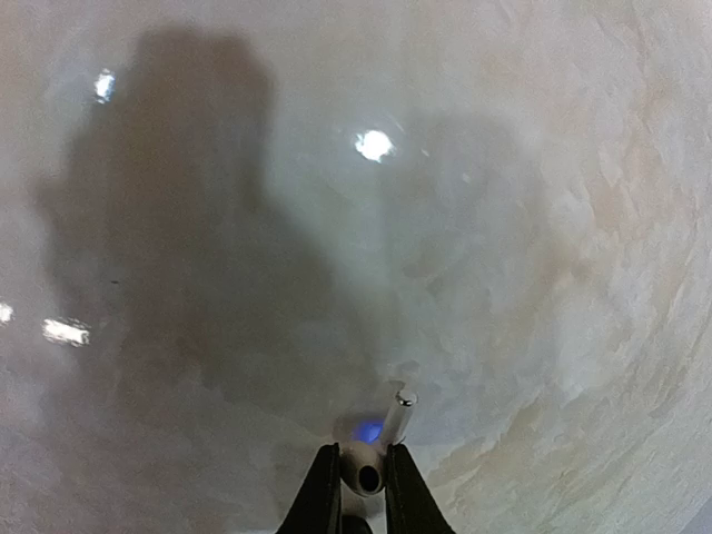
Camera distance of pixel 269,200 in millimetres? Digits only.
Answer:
78
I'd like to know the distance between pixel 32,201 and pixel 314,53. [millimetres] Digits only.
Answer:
73
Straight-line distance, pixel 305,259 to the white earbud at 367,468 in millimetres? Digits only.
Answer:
51
